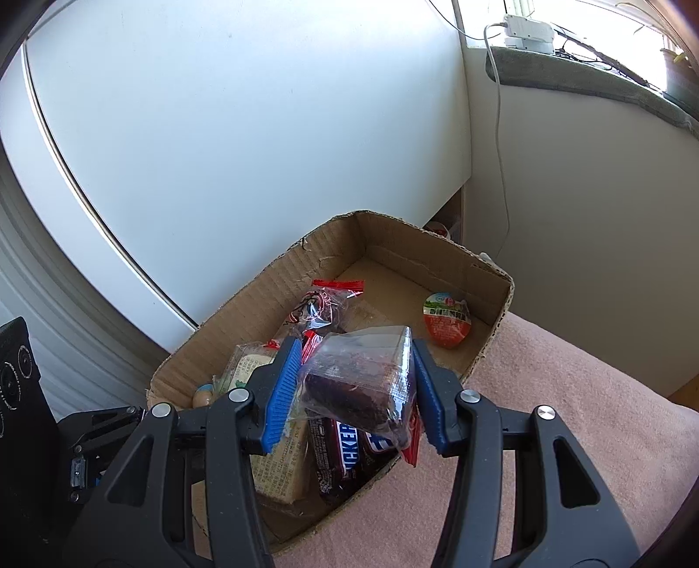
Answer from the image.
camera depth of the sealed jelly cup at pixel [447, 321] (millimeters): 189
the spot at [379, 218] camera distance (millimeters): 229
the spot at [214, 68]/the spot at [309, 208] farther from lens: spot at [309, 208]
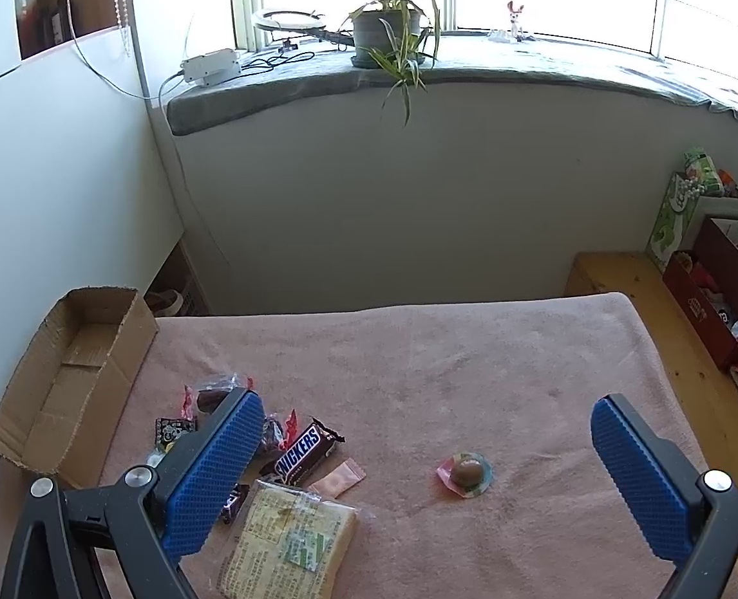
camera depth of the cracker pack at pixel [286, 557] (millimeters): 234
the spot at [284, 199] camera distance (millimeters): 808
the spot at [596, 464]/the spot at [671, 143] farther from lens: spot at [671, 143]
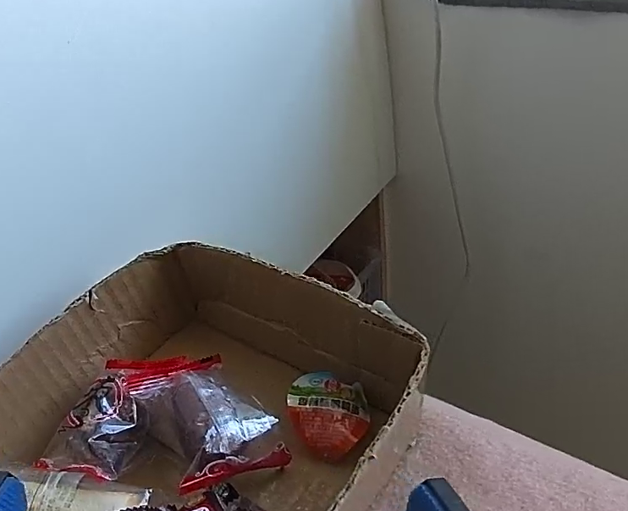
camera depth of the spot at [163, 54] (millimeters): 330
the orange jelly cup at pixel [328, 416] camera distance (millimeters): 228
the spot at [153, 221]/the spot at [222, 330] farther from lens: spot at [153, 221]
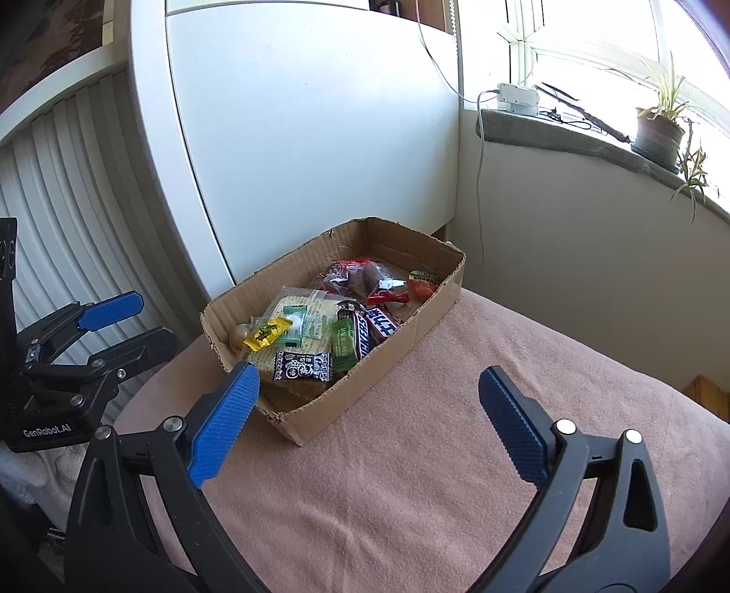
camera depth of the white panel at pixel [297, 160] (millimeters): 335
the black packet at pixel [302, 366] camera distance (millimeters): 221
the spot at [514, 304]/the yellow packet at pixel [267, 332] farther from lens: spot at [514, 304]
